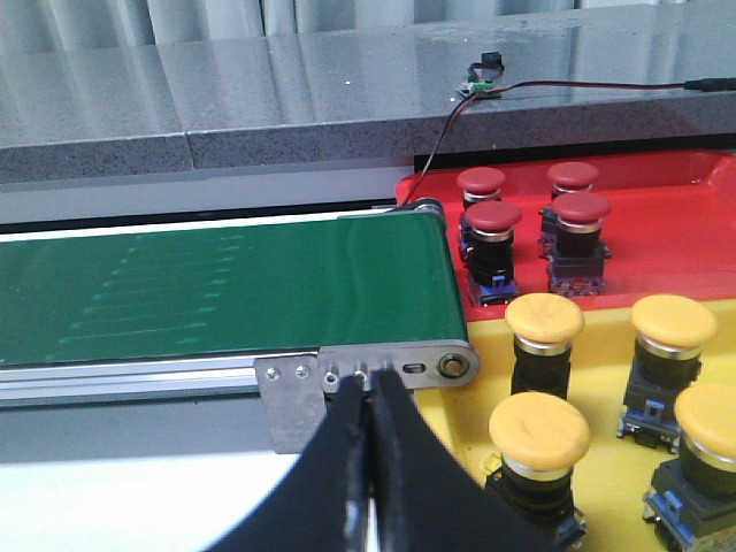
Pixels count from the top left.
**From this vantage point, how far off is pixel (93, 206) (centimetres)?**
60.8 cm.

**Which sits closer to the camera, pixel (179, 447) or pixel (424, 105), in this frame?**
Pixel (179, 447).

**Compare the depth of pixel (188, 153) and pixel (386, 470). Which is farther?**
Pixel (188, 153).

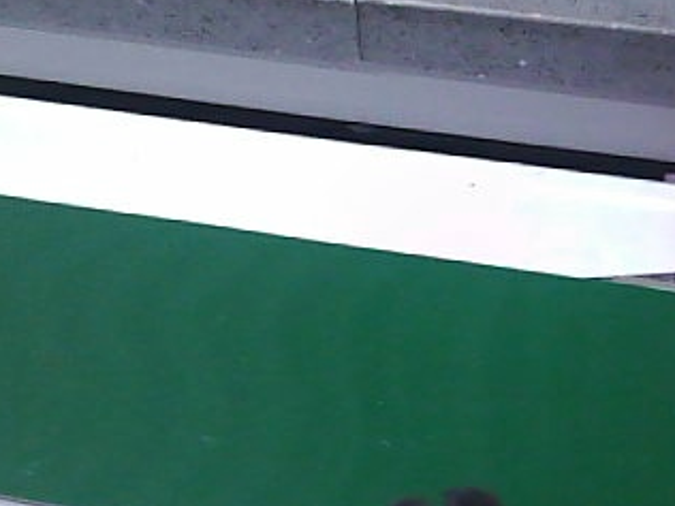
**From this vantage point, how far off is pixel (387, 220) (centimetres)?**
56.5 cm.

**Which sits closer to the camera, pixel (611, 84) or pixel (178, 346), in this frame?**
Pixel (178, 346).

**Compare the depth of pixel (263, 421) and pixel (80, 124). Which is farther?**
Pixel (80, 124).

